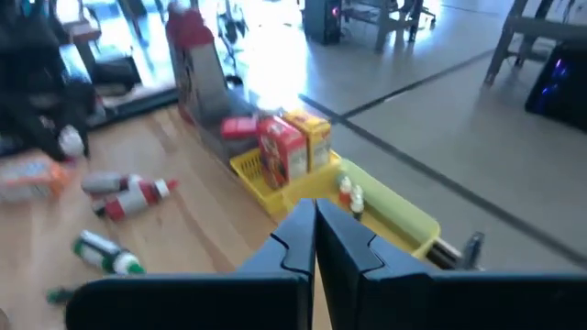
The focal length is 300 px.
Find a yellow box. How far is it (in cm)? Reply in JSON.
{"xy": [313, 125], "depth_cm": 43.6}
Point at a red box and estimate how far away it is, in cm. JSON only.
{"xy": [282, 140], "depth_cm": 41.4}
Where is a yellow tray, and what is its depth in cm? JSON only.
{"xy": [398, 221], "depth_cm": 42.2}
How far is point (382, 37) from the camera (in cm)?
315.5
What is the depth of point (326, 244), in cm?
8.9
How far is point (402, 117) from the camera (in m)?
2.22
